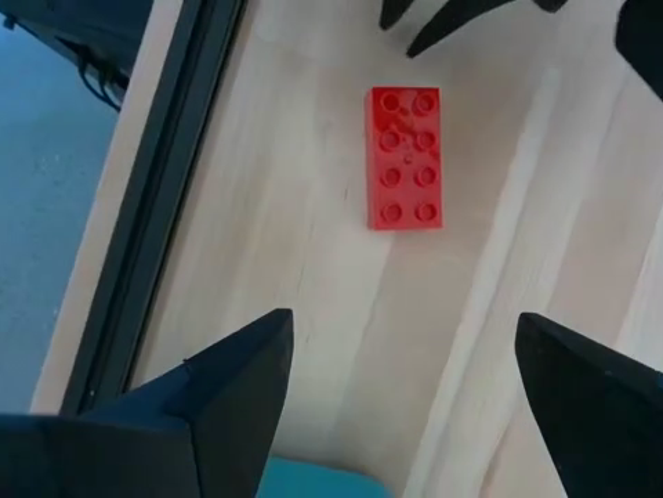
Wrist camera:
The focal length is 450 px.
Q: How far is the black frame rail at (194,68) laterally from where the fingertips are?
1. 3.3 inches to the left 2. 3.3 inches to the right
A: 1
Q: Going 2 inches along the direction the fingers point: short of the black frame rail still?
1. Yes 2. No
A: 1
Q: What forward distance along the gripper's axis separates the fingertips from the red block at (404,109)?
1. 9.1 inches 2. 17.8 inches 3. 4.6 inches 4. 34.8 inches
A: 3
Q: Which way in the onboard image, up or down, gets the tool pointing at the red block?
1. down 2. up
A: 2
